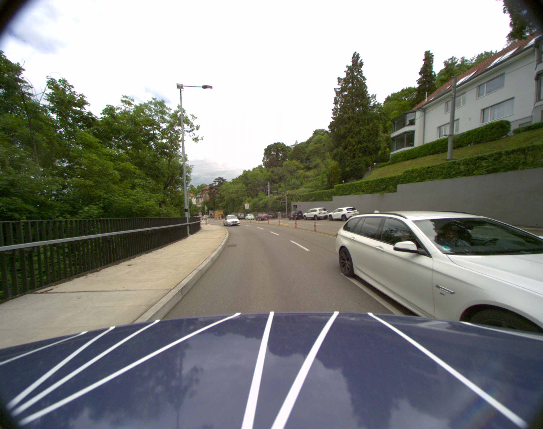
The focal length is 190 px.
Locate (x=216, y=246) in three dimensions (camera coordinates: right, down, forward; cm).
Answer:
(-277, 147, 935)

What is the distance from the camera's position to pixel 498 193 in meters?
10.8

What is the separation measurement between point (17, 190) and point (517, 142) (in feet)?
96.9

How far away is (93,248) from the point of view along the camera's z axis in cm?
490

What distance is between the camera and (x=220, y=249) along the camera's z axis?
868 centimetres

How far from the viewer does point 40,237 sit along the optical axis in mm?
3688

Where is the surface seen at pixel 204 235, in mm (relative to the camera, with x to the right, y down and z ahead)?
(-5140, 1422, 14359)

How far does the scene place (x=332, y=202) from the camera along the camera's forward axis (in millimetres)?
28059

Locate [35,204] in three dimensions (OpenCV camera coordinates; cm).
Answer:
(-778, -41, 627)

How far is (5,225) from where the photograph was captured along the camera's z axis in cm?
645

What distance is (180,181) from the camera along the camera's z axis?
17945mm

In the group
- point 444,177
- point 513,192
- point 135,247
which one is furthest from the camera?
point 444,177

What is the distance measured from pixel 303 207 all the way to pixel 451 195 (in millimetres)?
23200

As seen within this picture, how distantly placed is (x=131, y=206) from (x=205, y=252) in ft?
15.3

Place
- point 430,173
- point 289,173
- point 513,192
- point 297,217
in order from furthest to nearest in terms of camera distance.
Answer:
point 289,173
point 297,217
point 430,173
point 513,192

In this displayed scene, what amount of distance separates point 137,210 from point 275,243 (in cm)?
664

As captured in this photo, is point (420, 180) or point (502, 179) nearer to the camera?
point (502, 179)

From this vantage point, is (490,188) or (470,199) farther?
(470,199)

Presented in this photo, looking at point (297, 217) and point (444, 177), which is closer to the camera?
point (444, 177)

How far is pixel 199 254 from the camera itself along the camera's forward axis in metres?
7.48

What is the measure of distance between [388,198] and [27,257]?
2219 centimetres

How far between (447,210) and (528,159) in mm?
5256

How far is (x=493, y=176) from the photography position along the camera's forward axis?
11029 millimetres
